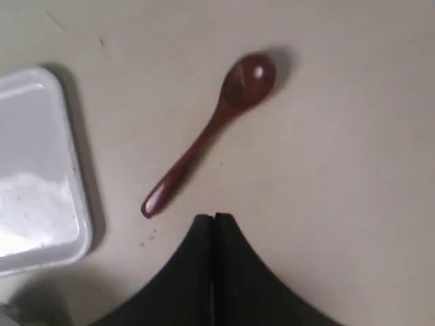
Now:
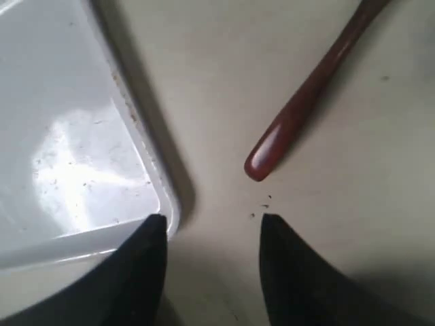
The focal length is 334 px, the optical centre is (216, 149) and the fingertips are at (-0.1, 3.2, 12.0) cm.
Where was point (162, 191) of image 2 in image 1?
[82, 221]
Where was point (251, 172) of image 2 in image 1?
[144, 212]
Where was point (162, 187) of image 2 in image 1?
[83, 218]
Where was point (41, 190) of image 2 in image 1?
out of view
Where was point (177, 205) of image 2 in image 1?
[91, 232]
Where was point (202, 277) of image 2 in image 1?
[99, 293]
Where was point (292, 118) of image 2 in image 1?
[171, 180]
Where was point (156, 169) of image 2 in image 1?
[81, 205]
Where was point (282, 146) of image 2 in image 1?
[164, 196]
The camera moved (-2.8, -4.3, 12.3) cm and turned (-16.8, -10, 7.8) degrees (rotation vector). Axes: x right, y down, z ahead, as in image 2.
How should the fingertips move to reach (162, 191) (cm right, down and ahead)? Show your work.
In image 1: (82, 221)
Lens distortion: small
Without the rotation = (82, 221) rotated by (16.8, 10, -7.8) degrees = (152, 133)
Disparity in y = 133 - 191 = -58 px
Pixels from centre = 133 - 149 = -16 px
Depth = (focal length * move down - pixels from centre * move ahead) / disparity = (334 * (-4.3) - (-16) * 12.3) / (-58) = (-1436.2 - (-196.8)) / (-58) = -1239.4 / (-58) = 21.4 cm
Right of the camera = (x - centre x) * depth / focal length = (162 - 216) * 21.4 / 334 = -3.5 cm
Down from the camera = (y - centre y) * depth / focal length = (191 - 149) * 21.4 / 334 = 2.7 cm
Offset = (right, down, depth) - fingertips = (-3.5, 2.7, 21.4) - (-0.1, 3.2, 12.0) = (-3.4, -0.5, 9.4) cm
Between the fingers? no
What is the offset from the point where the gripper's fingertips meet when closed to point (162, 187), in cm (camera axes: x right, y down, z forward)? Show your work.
In image 1: (83, 218)
Lens distortion: small
Without the rotation = (83, 218) rotated by (16.8, 10, -7.8) degrees = (152, 130)
Disparity in y = 130 - 187 = -57 px
Pixels from centre = 130 - 149 = -19 px
Depth = (focal length * move down - pixels from centre * move ahead) / disparity = (334 * (-4.3) - (-19) * 12.3) / (-57) = (-1436.2 - (-233.7)) / (-57) = -1202.5 / (-57) = 21.1 cm
Right of the camera = (x - centre x) * depth / focal length = (162 - 216) * 21.1 / 334 = -3.4 cm
Down from the camera = (y - centre y) * depth / focal length = (187 - 149) * 21.1 / 334 = 2.4 cm
Offset = (right, down, depth) - fingertips = (-3.4, 2.4, 21.1) - (-0.1, 3.2, 12.0) = (-3.3, -0.8, 9.1) cm
Between the fingers? no
